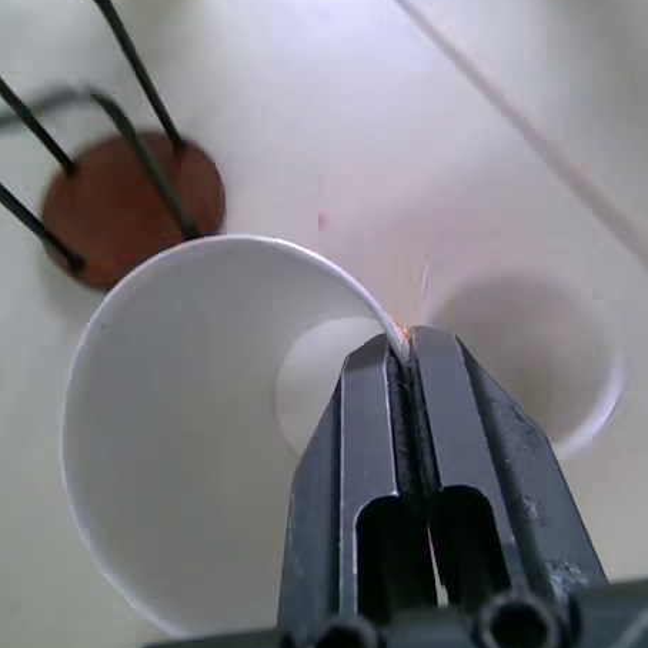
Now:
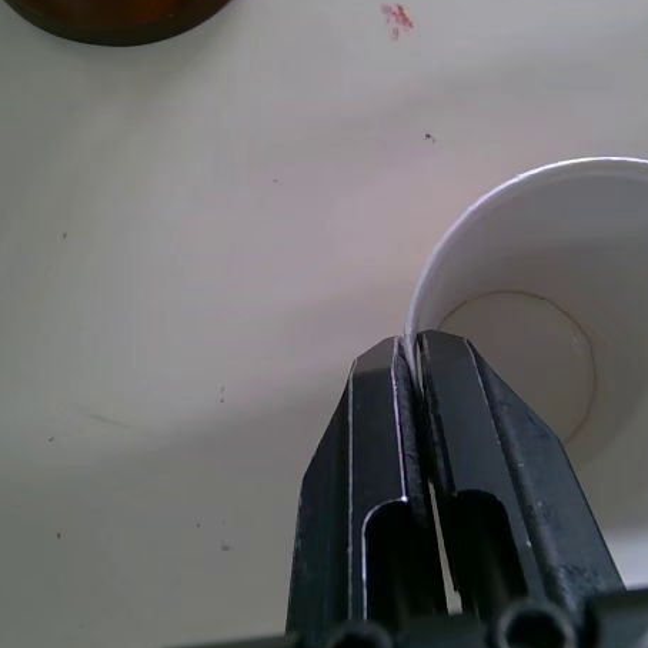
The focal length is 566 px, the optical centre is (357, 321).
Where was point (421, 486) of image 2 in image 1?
on the gripper
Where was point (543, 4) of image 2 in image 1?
[396, 179]
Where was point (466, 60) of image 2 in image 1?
[363, 226]
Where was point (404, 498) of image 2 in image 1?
on the gripper
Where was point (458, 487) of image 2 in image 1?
on the gripper
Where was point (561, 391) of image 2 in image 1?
hidden
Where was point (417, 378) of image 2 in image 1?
on the gripper
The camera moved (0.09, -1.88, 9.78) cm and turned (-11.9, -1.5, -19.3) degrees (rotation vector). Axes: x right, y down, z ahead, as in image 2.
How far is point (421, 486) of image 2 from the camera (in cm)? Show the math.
Match in image 1: it moves with the camera, so can't triangulate
Depth ≈ 6.5 cm
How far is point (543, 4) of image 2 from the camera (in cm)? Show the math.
Match in image 1: (396, 179)
Lens distortion: small
Without the rotation = (396, 179) rotated by (11.9, 1.5, 19.3) degrees = (483, 73)
Parallax in y = 73 − 4 = 69 px
Pixels from centre = 73 − 321 = -248 px
Depth = (focal length × move down − pixels from centre × move ahead) ÷ parallax = (566 × (-1.88) − (-248) × 9.78) ÷ 69 = (-1064.08 − (-2425.44)) ÷ 69 = 1361.36 ÷ 69 = 19.7 cm
